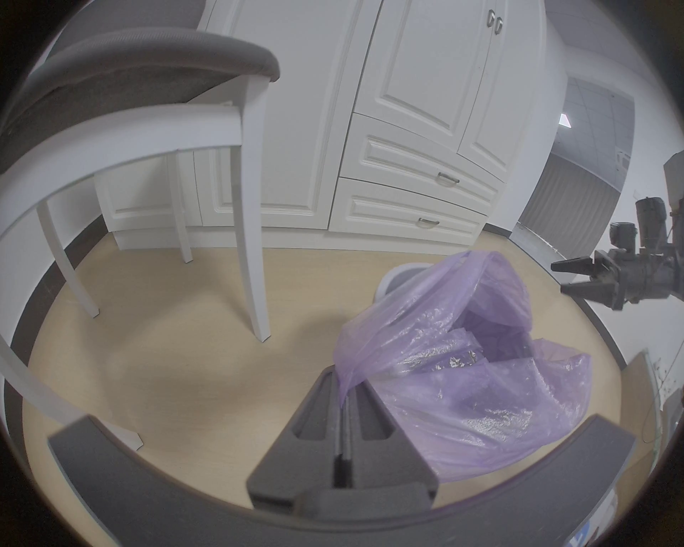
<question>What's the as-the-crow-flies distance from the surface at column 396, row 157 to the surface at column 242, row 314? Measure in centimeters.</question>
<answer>roughly 60.1 centimeters</answer>
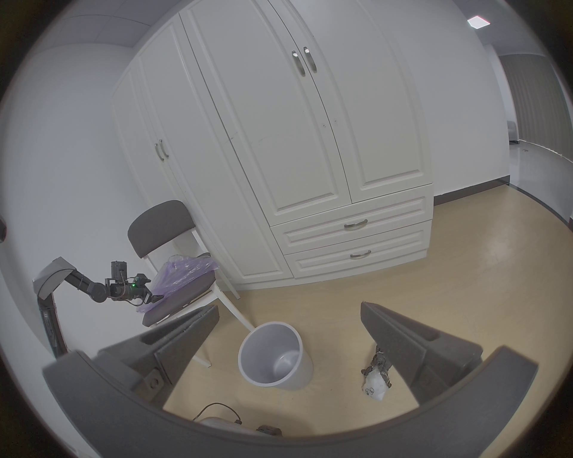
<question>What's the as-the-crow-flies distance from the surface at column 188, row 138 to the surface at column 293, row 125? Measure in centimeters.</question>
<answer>roughly 49.5 centimeters</answer>
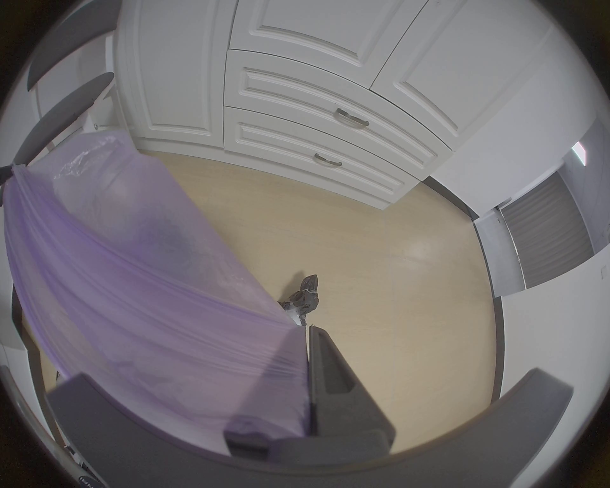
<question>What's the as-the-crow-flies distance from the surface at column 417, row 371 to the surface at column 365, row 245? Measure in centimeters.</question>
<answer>roughly 62.1 centimeters</answer>
